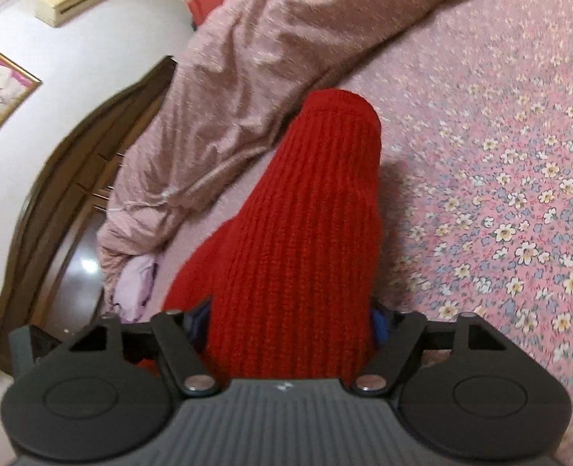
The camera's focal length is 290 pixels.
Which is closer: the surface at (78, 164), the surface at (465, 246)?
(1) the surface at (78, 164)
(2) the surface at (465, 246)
2
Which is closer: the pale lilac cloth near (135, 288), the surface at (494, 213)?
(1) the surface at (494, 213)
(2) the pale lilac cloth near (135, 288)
1
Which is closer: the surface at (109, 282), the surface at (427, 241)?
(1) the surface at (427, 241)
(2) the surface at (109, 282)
1
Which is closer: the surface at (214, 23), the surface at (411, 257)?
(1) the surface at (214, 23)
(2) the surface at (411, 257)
2
